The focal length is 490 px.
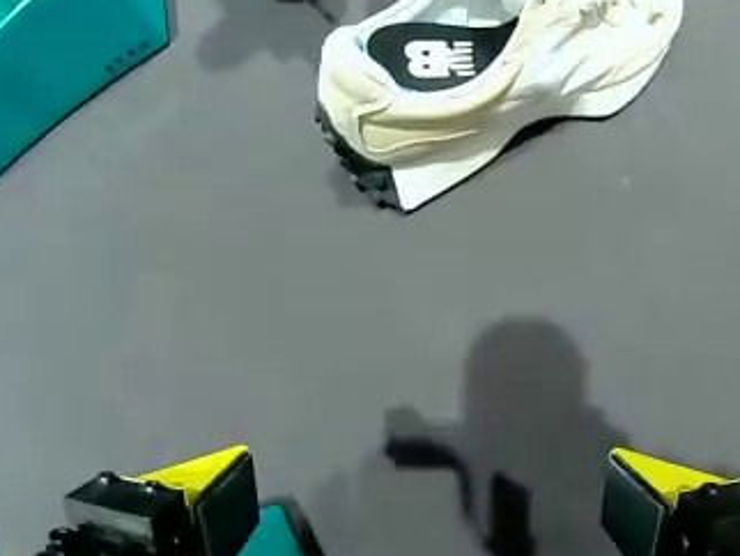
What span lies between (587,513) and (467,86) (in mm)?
251

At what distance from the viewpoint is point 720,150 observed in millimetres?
273

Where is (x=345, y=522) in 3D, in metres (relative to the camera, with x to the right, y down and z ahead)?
(-0.020, 0.149, 0.273)

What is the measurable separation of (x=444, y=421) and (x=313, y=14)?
0.34 meters

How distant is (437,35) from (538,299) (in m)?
0.17

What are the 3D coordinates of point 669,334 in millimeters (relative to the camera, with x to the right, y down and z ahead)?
(182, 35, 256)

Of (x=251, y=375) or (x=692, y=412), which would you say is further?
(x=251, y=375)

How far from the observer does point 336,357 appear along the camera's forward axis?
29.9cm

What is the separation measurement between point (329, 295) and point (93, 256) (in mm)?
219

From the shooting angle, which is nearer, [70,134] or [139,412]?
[139,412]

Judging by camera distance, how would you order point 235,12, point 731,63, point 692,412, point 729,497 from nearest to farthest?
1. point 729,497
2. point 692,412
3. point 731,63
4. point 235,12

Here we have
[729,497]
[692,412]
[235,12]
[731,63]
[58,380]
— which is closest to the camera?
[729,497]

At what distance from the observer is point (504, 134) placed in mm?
287

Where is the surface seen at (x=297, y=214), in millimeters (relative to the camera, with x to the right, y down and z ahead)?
(-50, -43, 327)

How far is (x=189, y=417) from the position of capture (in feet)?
1.02

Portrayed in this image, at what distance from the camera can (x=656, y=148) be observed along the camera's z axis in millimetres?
284

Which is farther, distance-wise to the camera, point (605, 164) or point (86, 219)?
point (86, 219)

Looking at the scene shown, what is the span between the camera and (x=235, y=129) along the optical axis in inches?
14.10

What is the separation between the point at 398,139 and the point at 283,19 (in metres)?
0.22

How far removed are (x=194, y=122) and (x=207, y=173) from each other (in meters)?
0.06

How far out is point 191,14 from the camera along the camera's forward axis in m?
0.41

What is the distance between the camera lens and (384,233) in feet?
1.02

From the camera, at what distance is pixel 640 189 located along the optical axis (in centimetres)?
28.0
